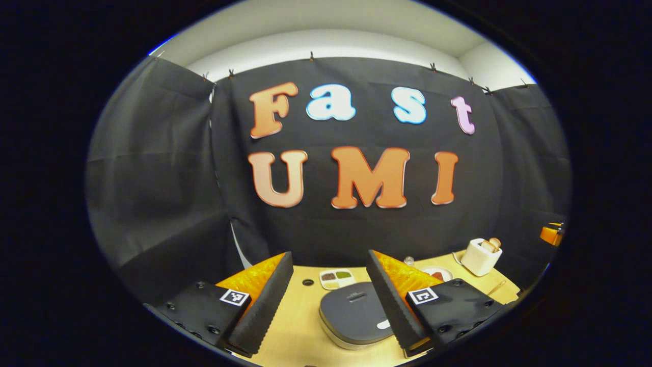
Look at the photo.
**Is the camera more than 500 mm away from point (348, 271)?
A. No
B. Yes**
B. Yes

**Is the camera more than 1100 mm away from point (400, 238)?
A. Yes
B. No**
B. No

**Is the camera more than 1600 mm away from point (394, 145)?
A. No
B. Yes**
A. No

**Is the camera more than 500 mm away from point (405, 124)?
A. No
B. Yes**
B. Yes

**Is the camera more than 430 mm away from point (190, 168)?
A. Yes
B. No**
A. Yes

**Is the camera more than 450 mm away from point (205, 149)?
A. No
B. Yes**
B. Yes

